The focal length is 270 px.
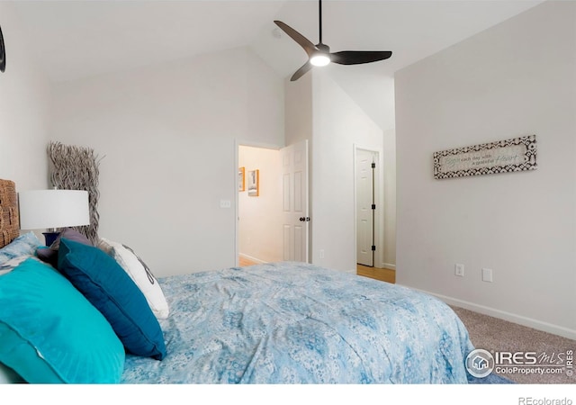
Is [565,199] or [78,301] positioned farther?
[565,199]

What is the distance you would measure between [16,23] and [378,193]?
15.2 ft

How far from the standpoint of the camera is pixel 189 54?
3420 mm

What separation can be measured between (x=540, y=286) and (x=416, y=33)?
8.93ft

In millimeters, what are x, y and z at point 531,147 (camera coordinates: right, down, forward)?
(2116, -481, 2387)

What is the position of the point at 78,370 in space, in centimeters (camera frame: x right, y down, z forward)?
(-49, 39, 64)

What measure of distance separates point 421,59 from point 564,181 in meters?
1.92

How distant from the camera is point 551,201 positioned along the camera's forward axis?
90.2 inches

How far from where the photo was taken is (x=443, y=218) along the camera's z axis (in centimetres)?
304

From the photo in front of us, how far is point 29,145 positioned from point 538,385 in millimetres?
3186

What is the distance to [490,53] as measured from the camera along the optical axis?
8.75ft

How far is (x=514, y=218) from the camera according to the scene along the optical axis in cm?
250

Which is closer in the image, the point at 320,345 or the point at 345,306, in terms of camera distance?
the point at 320,345

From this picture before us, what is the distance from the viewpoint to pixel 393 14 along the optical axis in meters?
2.84

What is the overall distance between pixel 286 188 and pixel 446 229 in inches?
87.2

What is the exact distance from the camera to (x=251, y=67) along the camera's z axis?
4.02 meters

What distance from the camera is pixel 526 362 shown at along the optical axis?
1932mm

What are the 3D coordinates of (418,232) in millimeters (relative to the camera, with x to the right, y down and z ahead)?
(1556, 361, 3285)

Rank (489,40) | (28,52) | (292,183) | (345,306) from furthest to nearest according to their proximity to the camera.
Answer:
(292,183) → (489,40) → (28,52) → (345,306)

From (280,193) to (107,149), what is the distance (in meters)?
2.38

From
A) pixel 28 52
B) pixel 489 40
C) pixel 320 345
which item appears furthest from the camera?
pixel 489 40

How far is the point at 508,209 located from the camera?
8.32 ft

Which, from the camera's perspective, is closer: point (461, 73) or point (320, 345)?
point (320, 345)
